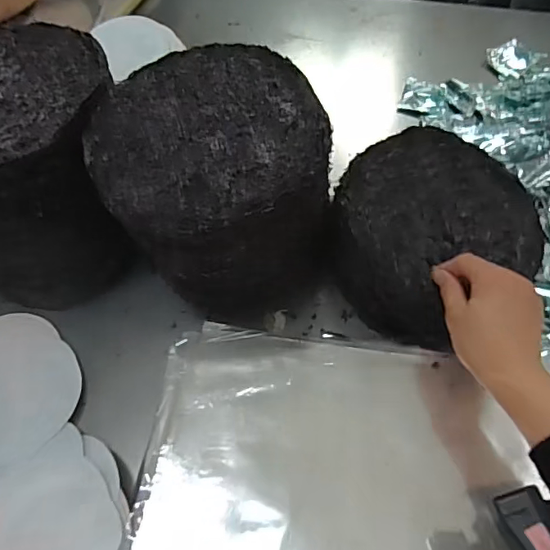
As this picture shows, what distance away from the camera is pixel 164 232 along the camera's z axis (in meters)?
0.400

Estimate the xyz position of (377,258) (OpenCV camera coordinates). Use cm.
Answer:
(9.9, -1.6, 49.0)

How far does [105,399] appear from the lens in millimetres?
527

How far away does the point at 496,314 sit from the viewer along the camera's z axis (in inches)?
15.86

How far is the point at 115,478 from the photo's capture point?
45.4 centimetres

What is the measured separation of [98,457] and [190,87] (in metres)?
0.346

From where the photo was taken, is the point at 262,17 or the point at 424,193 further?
the point at 262,17

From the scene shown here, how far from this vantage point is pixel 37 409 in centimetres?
51.5

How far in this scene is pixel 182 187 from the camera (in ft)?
1.382

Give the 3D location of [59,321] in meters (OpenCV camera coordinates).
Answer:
(-0.241, 0.051, 0.577)

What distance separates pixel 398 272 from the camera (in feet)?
1.615

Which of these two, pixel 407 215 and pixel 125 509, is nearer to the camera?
pixel 125 509

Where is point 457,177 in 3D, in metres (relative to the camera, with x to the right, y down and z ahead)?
(0.195, -0.104, 0.536)

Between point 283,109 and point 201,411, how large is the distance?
11.34 inches

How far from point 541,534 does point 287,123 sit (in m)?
0.352

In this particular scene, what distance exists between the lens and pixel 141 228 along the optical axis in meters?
0.412

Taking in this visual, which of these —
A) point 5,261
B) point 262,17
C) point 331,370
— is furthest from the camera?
point 262,17

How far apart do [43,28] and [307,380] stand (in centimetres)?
45.6

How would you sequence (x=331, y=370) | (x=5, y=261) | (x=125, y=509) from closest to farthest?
(x=125, y=509)
(x=331, y=370)
(x=5, y=261)

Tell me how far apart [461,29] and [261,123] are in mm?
565

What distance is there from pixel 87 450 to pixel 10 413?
10.6 centimetres

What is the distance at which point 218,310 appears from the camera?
57.1cm

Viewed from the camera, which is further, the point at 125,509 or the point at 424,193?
the point at 424,193
